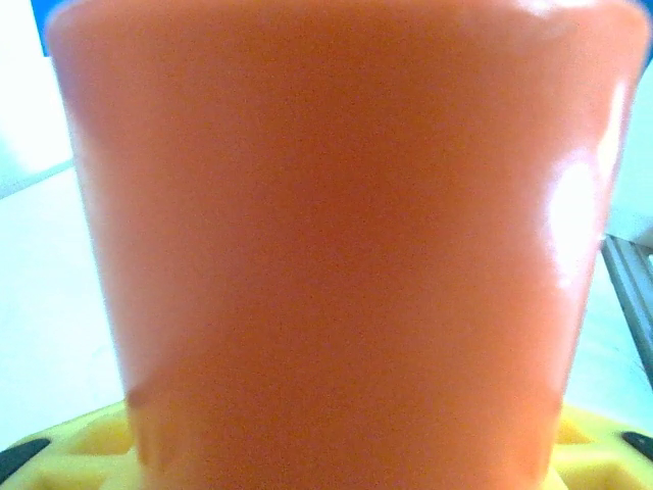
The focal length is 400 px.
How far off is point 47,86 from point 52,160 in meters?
0.092

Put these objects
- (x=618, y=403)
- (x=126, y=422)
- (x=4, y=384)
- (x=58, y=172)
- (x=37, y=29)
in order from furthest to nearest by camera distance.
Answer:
(x=58, y=172), (x=37, y=29), (x=618, y=403), (x=4, y=384), (x=126, y=422)

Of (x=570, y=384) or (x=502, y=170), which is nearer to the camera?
(x=502, y=170)

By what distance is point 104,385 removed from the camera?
297 millimetres

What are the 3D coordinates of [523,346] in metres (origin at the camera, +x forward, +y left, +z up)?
(0.054, -0.027, -0.014)

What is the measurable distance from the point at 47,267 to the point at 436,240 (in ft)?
1.411

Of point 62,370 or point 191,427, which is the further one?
point 62,370

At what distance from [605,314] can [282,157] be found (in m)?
0.546

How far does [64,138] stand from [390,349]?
1.985 feet

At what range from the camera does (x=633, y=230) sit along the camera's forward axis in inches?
24.36

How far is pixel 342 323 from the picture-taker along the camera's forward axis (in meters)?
0.051

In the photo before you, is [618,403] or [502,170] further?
[618,403]

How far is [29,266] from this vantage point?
1.225 ft

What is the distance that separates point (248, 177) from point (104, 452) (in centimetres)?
5.5

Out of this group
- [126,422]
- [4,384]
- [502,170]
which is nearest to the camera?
[502,170]

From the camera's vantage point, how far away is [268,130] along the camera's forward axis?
46 millimetres

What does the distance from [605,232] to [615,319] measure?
0.734ft

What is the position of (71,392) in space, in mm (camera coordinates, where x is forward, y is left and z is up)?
(288, 185, -107)

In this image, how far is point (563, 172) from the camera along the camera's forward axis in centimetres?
4.9

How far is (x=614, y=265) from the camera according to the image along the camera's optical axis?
559 mm

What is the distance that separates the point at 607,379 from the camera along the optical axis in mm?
389

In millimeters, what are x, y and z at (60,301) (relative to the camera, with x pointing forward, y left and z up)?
(348, 234, -50)

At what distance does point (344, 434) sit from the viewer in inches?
2.10
